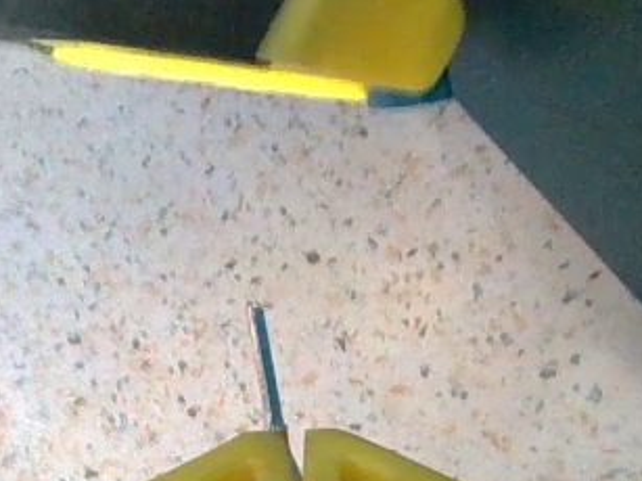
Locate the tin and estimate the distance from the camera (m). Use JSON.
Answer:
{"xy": [620, 59], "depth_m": 0.109}

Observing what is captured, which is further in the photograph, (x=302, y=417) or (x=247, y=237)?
(x=247, y=237)

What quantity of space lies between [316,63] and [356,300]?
88mm

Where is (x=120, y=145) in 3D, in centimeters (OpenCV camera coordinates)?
(-6.2, -2.9, 25.0)

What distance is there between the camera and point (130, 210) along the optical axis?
23.5cm

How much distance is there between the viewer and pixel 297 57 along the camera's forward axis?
0.364 ft

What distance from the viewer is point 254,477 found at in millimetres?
83

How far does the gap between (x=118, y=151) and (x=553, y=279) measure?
138 mm

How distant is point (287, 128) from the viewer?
0.226 meters

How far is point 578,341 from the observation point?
6.66 inches

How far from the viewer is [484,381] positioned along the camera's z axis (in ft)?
0.568

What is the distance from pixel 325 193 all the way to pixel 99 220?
72 millimetres

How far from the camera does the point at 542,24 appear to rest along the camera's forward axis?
12.6 cm

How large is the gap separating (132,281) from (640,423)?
0.131 metres

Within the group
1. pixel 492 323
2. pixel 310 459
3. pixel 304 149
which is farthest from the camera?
pixel 304 149

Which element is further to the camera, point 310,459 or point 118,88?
point 118,88

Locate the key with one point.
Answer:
(268, 375)

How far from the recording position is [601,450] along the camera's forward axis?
0.159 m

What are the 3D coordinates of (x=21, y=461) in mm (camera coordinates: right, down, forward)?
(-77, 56, 210)
